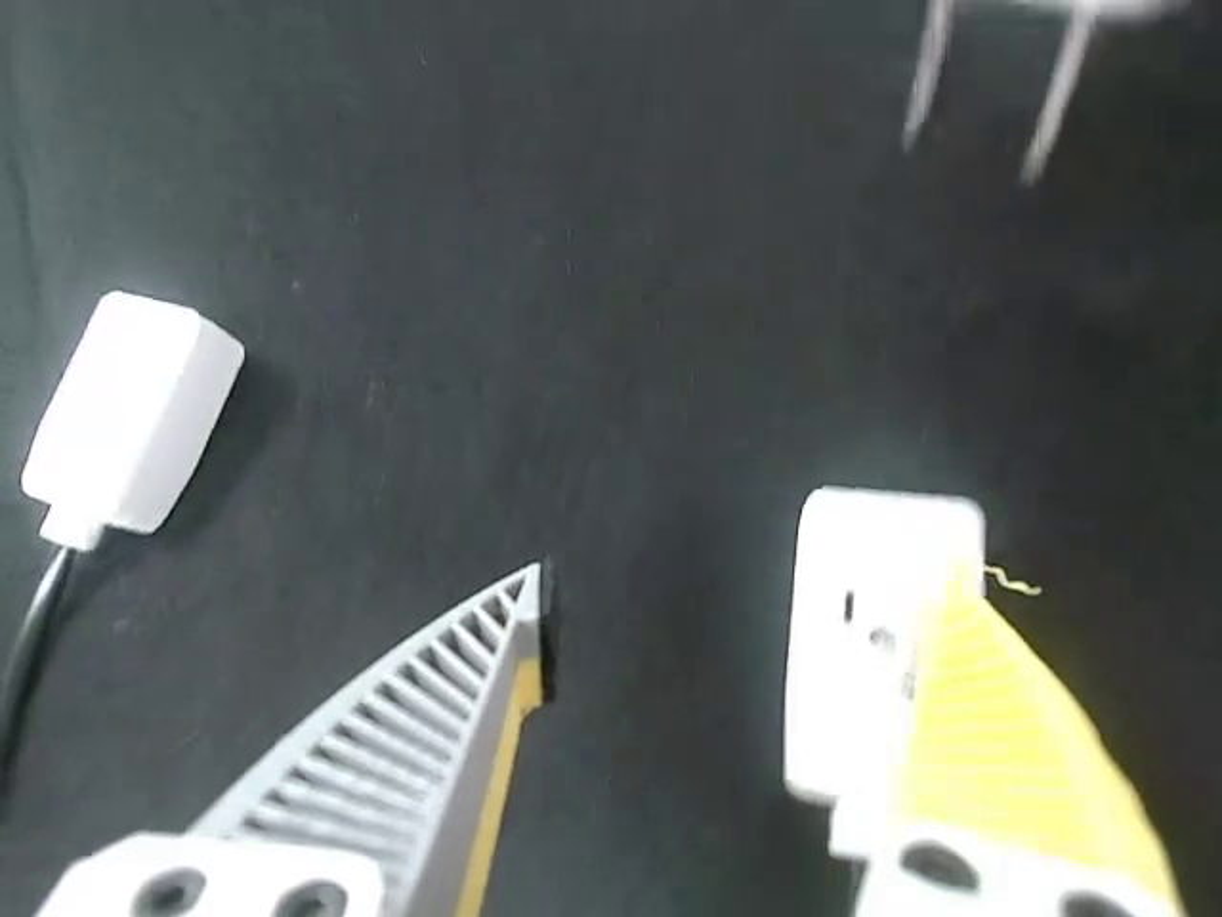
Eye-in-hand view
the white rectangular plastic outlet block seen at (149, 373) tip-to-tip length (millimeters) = 59
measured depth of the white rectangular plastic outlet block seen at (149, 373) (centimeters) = 19.6
